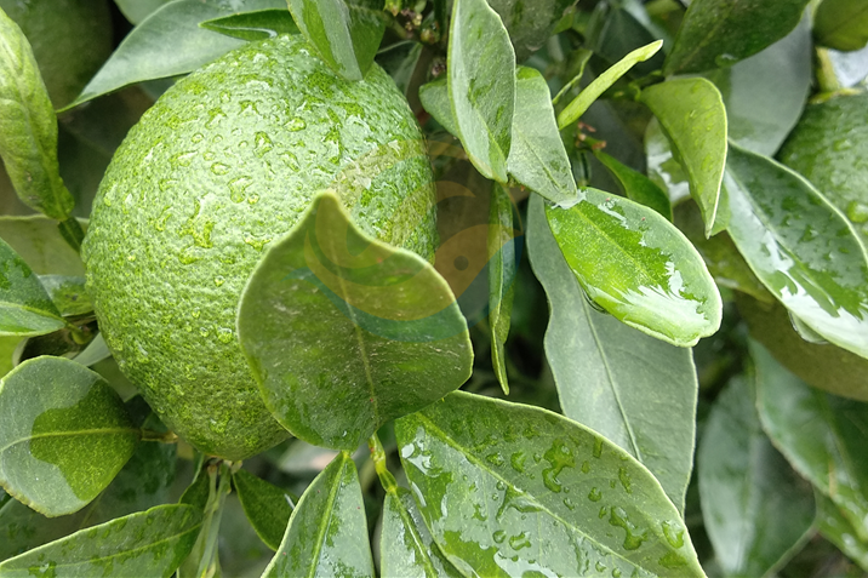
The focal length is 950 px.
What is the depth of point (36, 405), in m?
0.160
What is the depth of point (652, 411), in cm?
19.0
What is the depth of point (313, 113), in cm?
16.5
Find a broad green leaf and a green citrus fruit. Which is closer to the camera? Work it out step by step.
Broad green leaf: pixel (615, 371), depth ≈ 19.3 cm
Green citrus fruit: pixel (233, 215), depth ≈ 15.5 cm
Depths: 15.5 < 19.3
Closer: green citrus fruit
